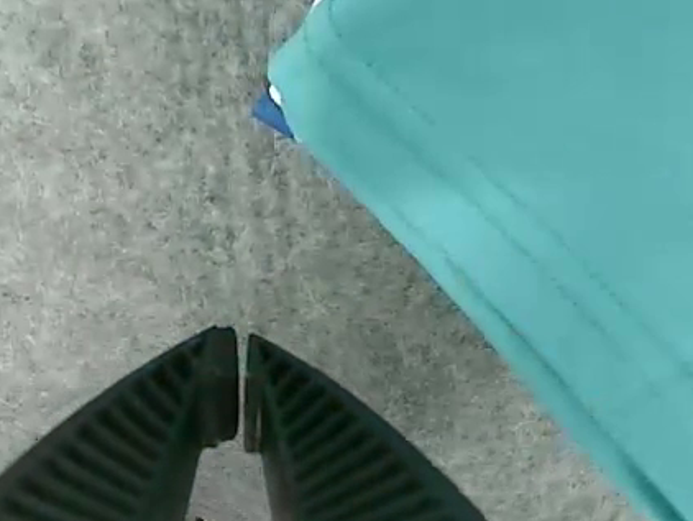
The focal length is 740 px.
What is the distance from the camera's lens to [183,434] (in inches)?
4.31

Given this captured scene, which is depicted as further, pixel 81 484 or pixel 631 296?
pixel 631 296

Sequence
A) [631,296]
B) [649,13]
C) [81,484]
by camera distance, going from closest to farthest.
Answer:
[81,484], [649,13], [631,296]

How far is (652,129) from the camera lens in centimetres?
13.2

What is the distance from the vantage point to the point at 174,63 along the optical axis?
0.193m

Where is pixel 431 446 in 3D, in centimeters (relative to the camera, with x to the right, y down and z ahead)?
(2.8, 6.2, 25.6)

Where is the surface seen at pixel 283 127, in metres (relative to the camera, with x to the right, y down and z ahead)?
(-0.017, -0.036, 0.199)

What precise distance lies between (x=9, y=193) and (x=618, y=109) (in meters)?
0.164

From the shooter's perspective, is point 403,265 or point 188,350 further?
point 403,265

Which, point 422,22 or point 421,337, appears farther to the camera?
point 421,337

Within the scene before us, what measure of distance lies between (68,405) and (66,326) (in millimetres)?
31

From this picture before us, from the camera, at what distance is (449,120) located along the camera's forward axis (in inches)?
5.34

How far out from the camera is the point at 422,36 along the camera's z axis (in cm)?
12.9

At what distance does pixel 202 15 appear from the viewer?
188mm

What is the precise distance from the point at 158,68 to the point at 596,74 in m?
0.115

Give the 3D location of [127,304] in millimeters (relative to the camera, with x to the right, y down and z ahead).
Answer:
(-68, 14, 226)

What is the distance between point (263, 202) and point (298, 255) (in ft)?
0.065

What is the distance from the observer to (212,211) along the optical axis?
21.3 centimetres

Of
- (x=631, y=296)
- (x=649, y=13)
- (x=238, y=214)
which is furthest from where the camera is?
(x=238, y=214)

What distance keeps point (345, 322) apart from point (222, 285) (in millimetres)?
40

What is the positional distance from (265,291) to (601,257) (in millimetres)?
110

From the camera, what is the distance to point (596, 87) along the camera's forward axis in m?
0.129

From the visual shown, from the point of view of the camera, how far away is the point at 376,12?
5.07 inches
